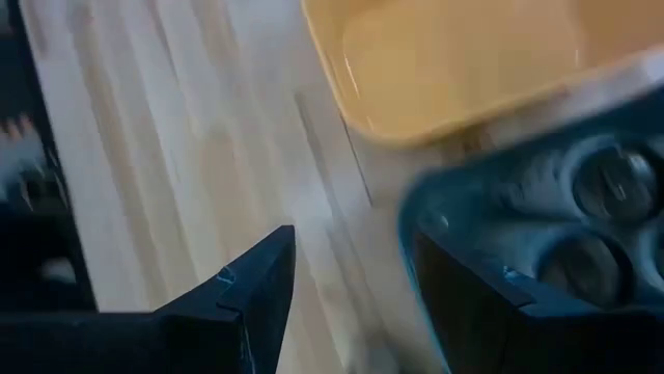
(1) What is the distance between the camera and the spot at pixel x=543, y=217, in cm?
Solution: 23.4 cm
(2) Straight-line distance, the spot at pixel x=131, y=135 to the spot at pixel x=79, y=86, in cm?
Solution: 10.4 cm
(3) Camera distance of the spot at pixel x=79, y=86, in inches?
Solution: 17.2 in
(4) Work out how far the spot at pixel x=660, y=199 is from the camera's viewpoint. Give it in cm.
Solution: 19.0 cm
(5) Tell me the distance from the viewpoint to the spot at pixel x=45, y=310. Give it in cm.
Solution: 41.4 cm
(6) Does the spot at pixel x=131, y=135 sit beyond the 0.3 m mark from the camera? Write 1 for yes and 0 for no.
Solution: 1
